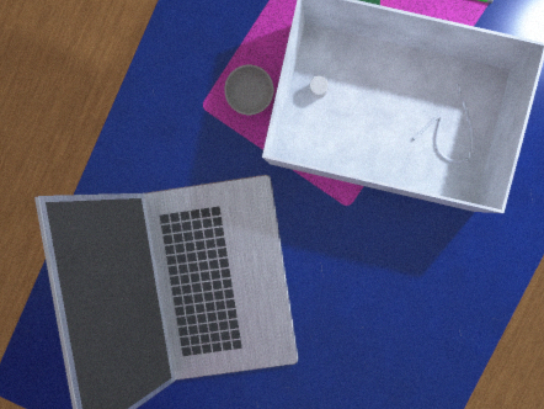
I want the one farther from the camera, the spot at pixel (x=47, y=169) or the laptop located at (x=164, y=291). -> The spot at pixel (x=47, y=169)
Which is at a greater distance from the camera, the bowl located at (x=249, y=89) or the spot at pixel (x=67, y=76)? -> The spot at pixel (x=67, y=76)
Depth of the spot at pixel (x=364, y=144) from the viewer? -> 78.0 centimetres
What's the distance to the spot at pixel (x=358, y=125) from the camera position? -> 78.1 centimetres
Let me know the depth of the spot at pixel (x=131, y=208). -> 77.6 centimetres
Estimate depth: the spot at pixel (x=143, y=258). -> 78.4 centimetres
